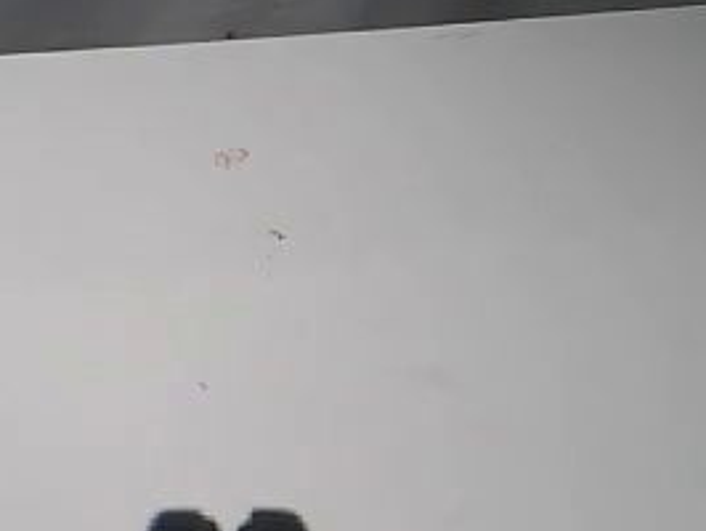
Would you say pixel (362, 115) is behind pixel (386, 359), depth-wise, from the camera's view? Answer: Yep.
Depth comparison between pixel (327, 426) and pixel (664, 59): which is farther? Answer: pixel (664, 59)
does pixel (86, 357) sit closer to the lens than pixel (75, 118) does Answer: Yep.
Tell me the distance from the viewpoint to pixel (380, 157). Give it in centimetres. Digits only. Answer: 55.9
Estimate the true distance between pixel (386, 359) and pixel (75, 118). Give it in centimetres. Digits only. Answer: 22.8
